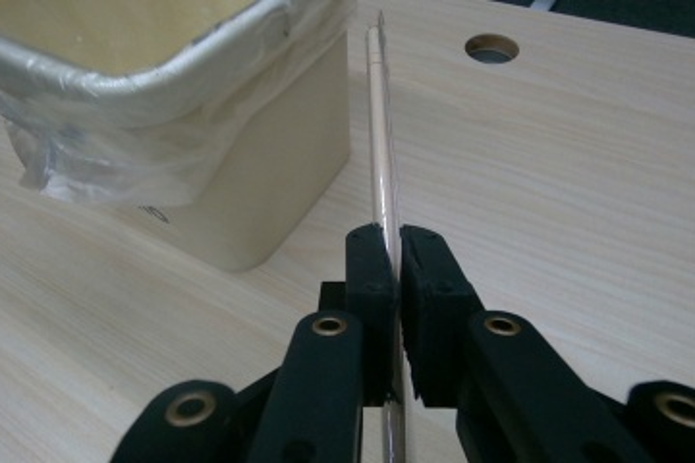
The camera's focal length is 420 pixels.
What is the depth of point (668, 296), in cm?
24.5
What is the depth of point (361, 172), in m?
0.314
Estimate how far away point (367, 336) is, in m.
0.077
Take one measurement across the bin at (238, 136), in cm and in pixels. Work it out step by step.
Actual span ≈ 18.9 cm
Edge pixels: (8, 136), (348, 136)
Span in the image = 348 − 8 = 340 px
